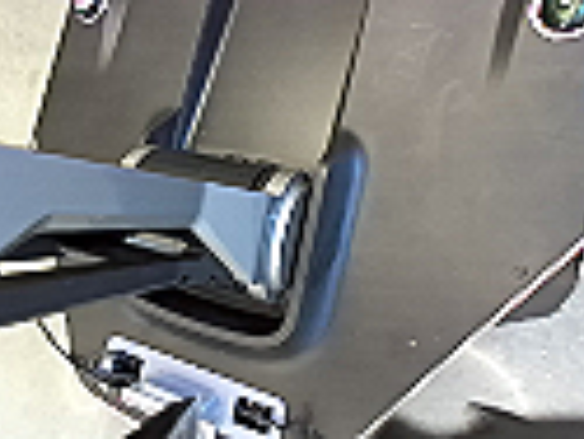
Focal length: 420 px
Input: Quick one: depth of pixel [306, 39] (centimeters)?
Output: 49.3 centimeters
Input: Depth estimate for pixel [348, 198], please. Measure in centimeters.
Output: 39.6 centimeters
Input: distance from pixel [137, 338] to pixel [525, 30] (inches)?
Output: 19.6 inches
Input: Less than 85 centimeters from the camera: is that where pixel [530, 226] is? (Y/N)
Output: Y
